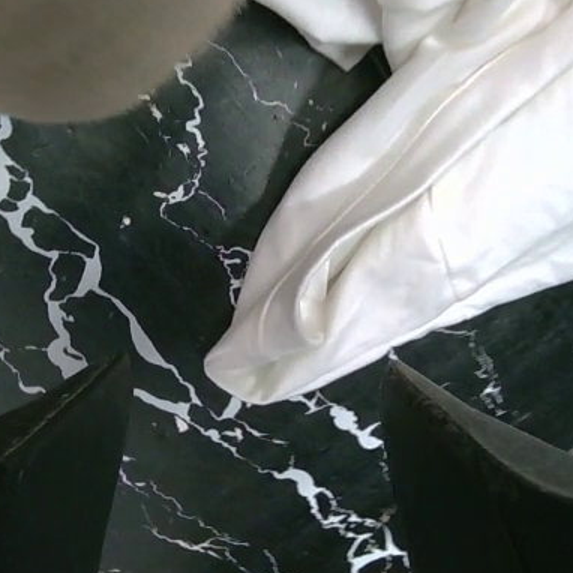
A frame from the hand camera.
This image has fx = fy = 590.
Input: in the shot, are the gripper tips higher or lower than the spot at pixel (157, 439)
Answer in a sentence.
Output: The gripper tips are higher in the shot.
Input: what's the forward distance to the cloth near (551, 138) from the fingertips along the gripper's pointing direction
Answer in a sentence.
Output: Only counting the approach direction, the cloth near (551, 138) is forward of the fingertip plane by 5.3 centimeters.
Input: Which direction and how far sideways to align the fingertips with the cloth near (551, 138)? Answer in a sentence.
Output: For the fingers to line up with the cloth near (551, 138), the hand should shift 8.0 centimeters right.
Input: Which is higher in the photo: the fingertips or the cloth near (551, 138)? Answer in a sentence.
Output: The cloth near (551, 138) is higher in the photo.
